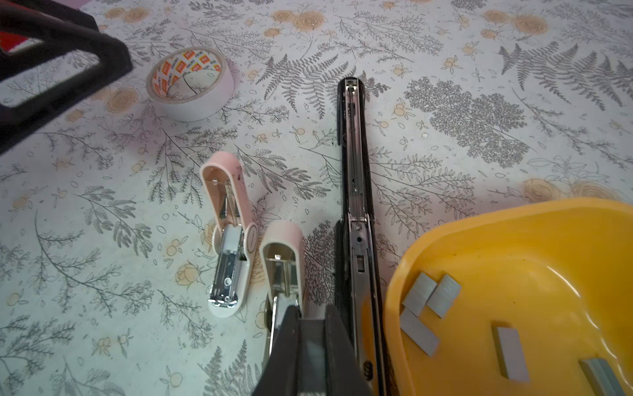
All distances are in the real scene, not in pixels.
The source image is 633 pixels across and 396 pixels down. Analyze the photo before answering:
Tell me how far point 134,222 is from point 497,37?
0.459 m

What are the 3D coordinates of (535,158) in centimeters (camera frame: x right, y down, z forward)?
(20.8, -3.0, 20.7)

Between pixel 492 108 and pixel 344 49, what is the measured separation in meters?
0.184

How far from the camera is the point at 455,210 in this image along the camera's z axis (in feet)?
0.628

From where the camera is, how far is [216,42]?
312 mm

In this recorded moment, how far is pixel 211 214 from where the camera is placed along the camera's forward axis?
0.667 ft

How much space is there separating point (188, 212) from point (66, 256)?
0.108 meters

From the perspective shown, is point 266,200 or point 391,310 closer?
point 391,310

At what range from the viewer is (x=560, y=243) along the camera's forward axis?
155 millimetres

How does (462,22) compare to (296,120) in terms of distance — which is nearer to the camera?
(296,120)

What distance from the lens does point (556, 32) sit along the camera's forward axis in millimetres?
278

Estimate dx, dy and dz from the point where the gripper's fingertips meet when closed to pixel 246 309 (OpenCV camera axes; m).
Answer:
(-0.050, 0.033, 0.075)

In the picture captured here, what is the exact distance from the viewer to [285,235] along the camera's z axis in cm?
11.9

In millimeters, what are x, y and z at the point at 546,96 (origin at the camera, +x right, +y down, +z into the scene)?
(251, -96, 237)

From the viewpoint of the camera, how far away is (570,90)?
0.238 meters

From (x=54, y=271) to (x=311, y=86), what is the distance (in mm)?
295

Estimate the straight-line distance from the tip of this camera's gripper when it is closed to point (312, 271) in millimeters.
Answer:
84

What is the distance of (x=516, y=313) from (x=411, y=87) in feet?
0.716

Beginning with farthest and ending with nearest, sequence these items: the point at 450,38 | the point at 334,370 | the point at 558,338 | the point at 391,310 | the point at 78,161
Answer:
the point at 450,38, the point at 78,161, the point at 558,338, the point at 391,310, the point at 334,370

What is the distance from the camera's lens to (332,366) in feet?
0.210

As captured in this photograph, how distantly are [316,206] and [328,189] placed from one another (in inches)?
0.78

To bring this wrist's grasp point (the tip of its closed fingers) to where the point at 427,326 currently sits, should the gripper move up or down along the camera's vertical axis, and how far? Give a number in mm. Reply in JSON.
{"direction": "down", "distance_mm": 39}

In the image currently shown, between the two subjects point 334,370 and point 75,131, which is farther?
point 75,131

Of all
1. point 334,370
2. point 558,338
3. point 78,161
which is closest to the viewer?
point 334,370

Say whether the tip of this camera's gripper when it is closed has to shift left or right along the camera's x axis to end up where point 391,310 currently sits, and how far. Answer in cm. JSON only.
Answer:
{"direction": "right", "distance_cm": 4.0}

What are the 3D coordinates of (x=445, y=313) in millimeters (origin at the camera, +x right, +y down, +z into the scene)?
(96, 81, 160)

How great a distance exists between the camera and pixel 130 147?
242 mm
